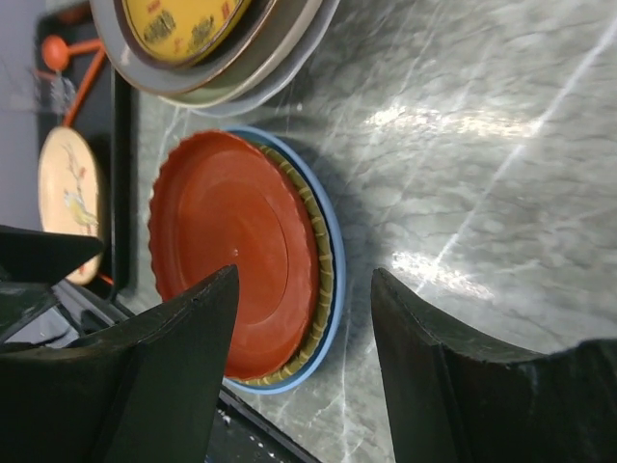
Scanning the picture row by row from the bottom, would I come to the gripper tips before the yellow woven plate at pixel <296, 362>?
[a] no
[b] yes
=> a
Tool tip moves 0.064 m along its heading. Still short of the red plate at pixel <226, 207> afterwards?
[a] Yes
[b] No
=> a
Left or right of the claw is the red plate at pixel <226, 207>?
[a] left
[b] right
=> a
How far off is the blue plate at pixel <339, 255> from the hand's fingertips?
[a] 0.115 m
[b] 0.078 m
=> b
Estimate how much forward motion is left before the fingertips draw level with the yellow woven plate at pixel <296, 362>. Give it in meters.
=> 0.008 m
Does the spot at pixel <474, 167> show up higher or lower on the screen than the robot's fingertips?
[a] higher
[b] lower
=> a
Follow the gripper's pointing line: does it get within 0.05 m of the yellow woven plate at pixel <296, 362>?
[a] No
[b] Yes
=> a
